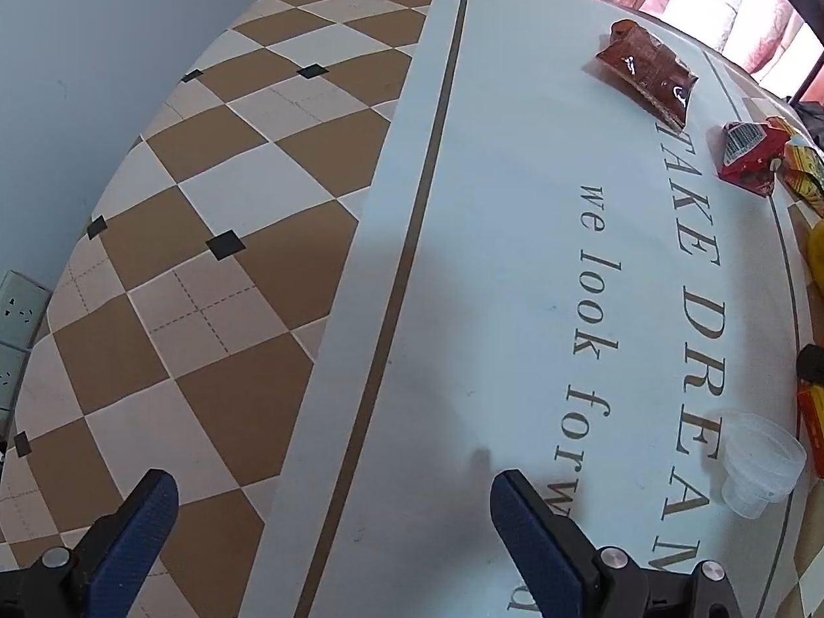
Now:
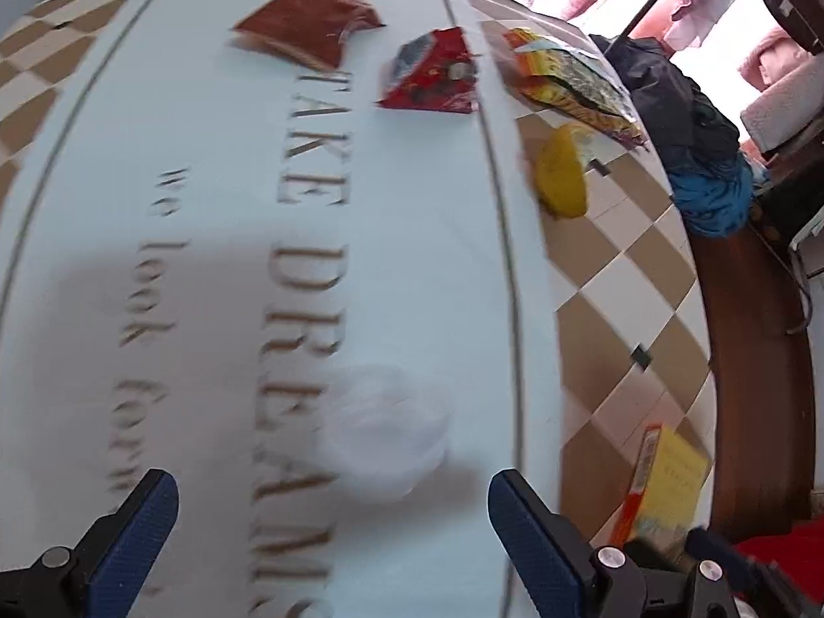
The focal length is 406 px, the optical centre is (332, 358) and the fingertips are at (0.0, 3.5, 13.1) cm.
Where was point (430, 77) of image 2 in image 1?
[756, 163]
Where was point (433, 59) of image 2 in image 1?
[762, 150]
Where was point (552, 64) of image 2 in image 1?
[809, 162]
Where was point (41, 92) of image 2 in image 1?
[380, 50]
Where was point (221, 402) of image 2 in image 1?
[652, 426]
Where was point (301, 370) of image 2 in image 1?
[703, 404]
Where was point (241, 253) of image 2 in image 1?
[663, 288]
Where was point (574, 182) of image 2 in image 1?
out of view
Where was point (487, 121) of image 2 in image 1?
[774, 205]
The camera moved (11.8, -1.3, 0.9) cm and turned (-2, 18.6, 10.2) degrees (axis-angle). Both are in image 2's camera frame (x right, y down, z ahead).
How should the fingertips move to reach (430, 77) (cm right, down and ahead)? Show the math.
Same point in image 1: (756, 163)
Lens distortion: too large to triangulate
Depth ≈ 15.4 cm
Right of the camera ≈ 4.6 cm
Down from the camera ≈ -13.3 cm
From the fingertips = (right, down, depth) − fingertips = (4.6, -13.3, 15.4) − (0.0, 3.5, 13.1) = (4.6, -16.8, 2.3) cm
Between the fingers? no
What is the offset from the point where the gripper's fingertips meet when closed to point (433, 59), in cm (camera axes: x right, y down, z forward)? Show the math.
Same point in image 1: (762, 150)
Lens distortion: too large to triangulate
Depth ≈ 14.5 cm
Right of the camera ≈ 4.6 cm
Down from the camera ≈ -13.8 cm
From the fingertips = (right, down, depth) − fingertips = (4.6, -13.8, 14.5) − (0.0, 3.5, 13.1) = (4.6, -17.3, 1.4) cm
Between the fingers? no
